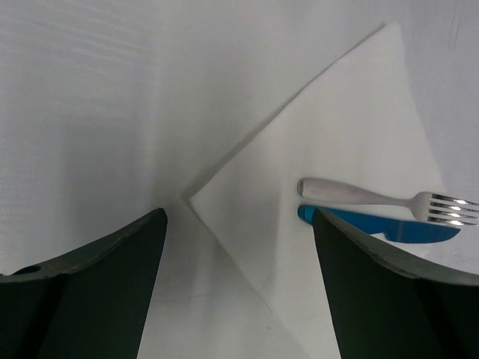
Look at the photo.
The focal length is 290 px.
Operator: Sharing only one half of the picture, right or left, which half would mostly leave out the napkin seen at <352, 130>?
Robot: left
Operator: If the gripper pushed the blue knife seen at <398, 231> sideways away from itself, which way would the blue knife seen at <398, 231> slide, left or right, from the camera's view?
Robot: right
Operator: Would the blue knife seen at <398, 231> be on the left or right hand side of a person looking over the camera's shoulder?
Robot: right
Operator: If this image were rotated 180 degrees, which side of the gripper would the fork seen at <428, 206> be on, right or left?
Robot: left
